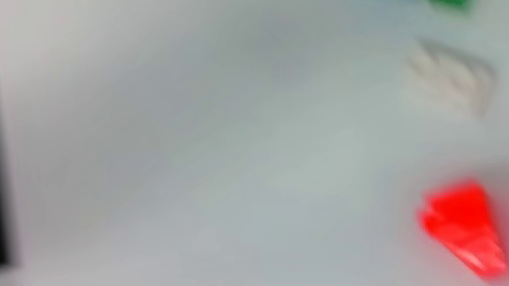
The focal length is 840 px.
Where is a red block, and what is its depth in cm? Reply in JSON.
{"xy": [456, 218], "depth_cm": 28.6}
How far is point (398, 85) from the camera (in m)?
0.319
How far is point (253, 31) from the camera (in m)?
0.342
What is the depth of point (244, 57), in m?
0.339
